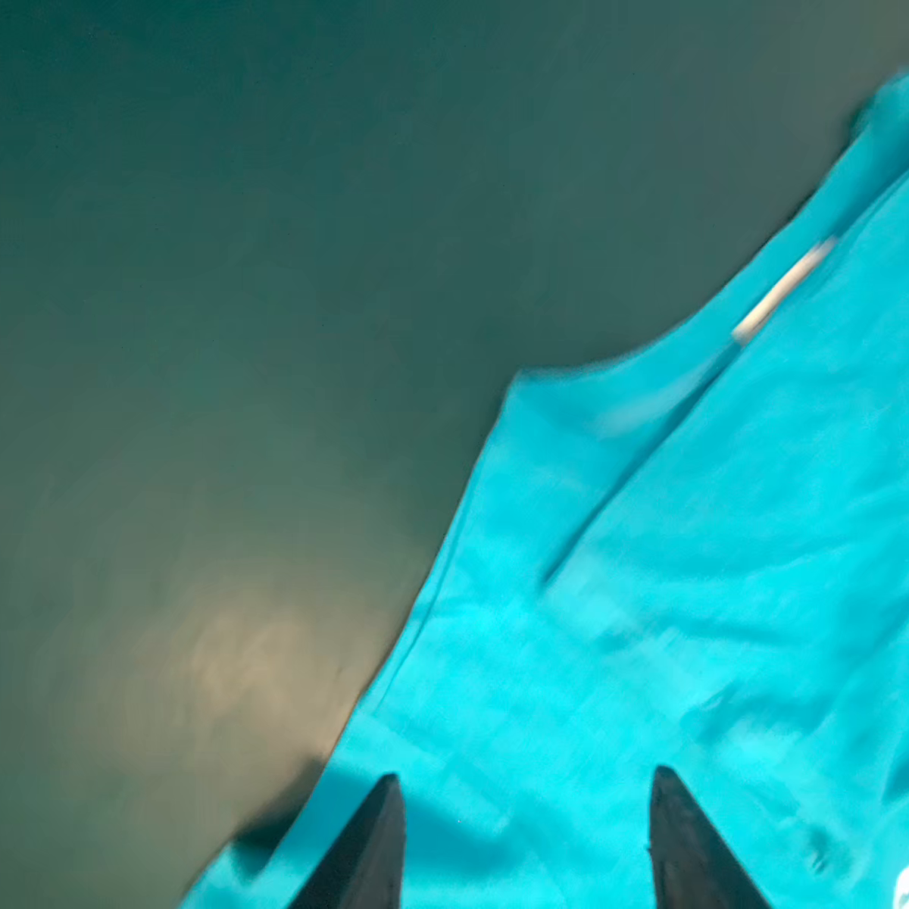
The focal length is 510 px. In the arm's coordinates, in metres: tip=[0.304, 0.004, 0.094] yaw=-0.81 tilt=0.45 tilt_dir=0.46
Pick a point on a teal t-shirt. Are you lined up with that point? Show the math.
Teal t-shirt: pixel (799, 570)
Going straight down, the gripper lands at: (490, 606)
Error right in the picture ≈ 0.118 m
Error up in the picture ≈ 0.009 m
Picture right, in the arm's axes = (cos(yaw), sin(yaw)) = (cos(-0.81), sin(-0.81)) = (0.689, -0.724)
Picture up, in the arm's axes = (-sin(yaw), cos(yaw)) = (0.724, 0.689)
Move = error right · picture right + error up · picture up = 0.118 · (0.689, -0.724) + 0.009 · (0.724, 0.689) = (0.088, -0.079) m
Target = tip + move = (0.304, 0.004) + (0.088, -0.079) = (0.392, -0.075) m
Distance to move = √(0.088² + (-0.079)²) = 0.118 m
Lined up (within 0.02 m)? 0.118 ≥ 0.02, so no
